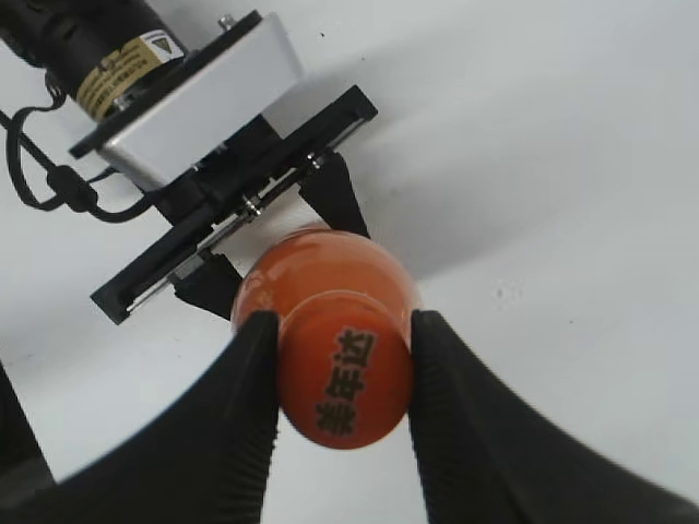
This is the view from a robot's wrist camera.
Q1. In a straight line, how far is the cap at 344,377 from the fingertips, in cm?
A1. 1.3 cm

